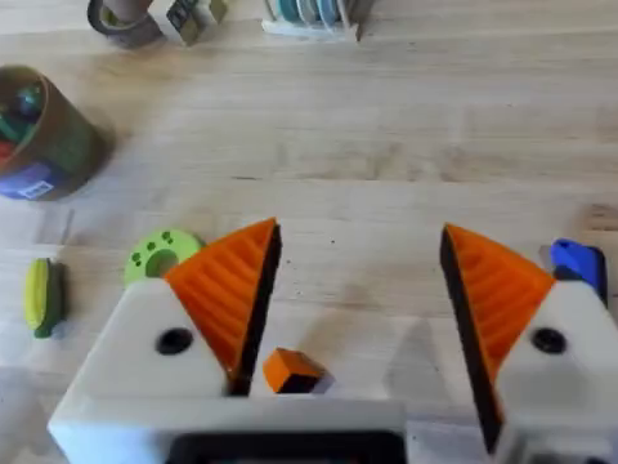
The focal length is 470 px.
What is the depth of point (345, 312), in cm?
44.9
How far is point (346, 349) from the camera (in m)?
0.437
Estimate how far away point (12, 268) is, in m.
0.549
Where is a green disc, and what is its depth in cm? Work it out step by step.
Location: (169, 245)
Opposite edges: (124, 277), (187, 233)
Span in pixels = √((187 − 124)² + (277 − 233)²) = 77 px
Real span ≈ 8.4 cm
Distance from the camera = focal length × real span / span in pixels = 470 × 8.4 / 77 = 51.3 cm
